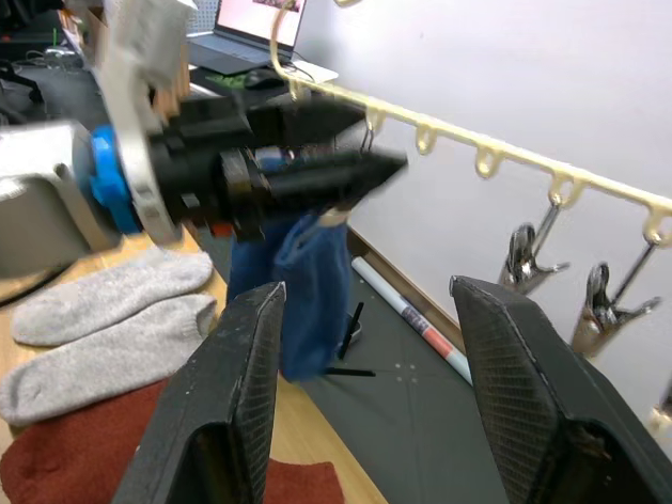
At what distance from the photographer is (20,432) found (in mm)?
310

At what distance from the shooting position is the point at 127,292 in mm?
415

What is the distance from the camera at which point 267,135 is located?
20.7cm

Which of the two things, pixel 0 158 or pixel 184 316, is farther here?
pixel 184 316

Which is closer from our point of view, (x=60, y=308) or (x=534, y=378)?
(x=534, y=378)

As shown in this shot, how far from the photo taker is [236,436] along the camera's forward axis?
0.06 meters

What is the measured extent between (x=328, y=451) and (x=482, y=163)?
0.24m

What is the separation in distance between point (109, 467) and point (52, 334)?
0.15 m

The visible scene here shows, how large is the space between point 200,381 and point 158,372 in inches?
12.52

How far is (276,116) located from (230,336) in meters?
0.15

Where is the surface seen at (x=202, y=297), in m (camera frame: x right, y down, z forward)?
(-0.129, 0.044, 0.405)

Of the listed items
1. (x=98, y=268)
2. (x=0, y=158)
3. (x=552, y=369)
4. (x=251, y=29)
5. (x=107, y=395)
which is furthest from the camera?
(x=251, y=29)

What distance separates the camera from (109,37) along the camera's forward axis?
0.16m

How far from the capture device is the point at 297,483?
0.983ft

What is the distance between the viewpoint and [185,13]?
0.536ft

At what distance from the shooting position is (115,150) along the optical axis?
0.18 m

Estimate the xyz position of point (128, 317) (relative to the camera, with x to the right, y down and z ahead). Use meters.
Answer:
(-0.200, 0.063, 0.400)

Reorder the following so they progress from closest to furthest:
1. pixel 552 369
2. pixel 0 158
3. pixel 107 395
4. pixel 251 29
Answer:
pixel 552 369
pixel 0 158
pixel 107 395
pixel 251 29

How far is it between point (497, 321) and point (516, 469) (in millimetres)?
25

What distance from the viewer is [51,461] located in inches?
11.18

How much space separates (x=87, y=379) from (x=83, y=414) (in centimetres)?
2.8

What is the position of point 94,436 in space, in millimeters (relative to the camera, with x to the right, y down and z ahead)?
(-173, 132, 297)
